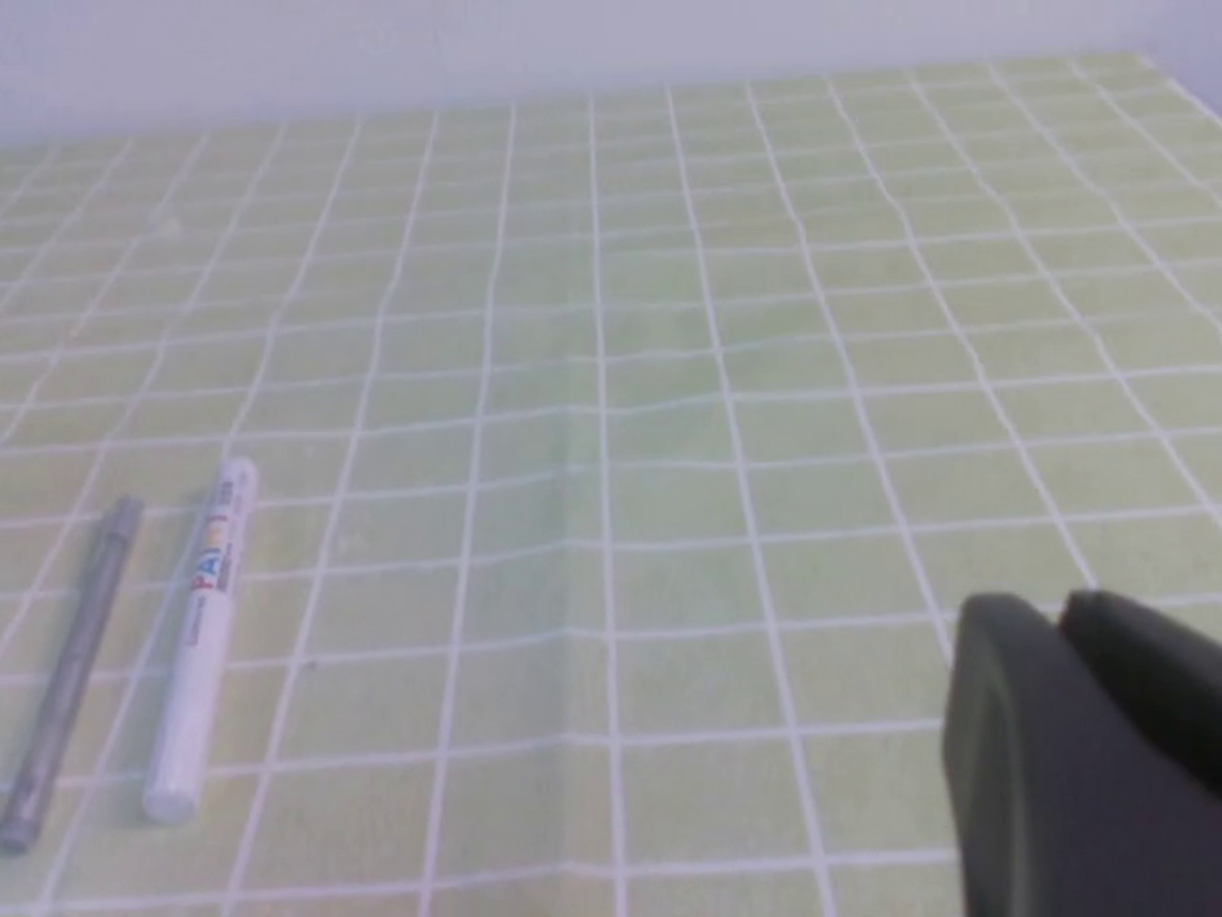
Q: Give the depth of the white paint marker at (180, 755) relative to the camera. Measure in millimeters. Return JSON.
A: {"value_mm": 309}
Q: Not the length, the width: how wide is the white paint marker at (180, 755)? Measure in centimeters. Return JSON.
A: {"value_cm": 1.4}
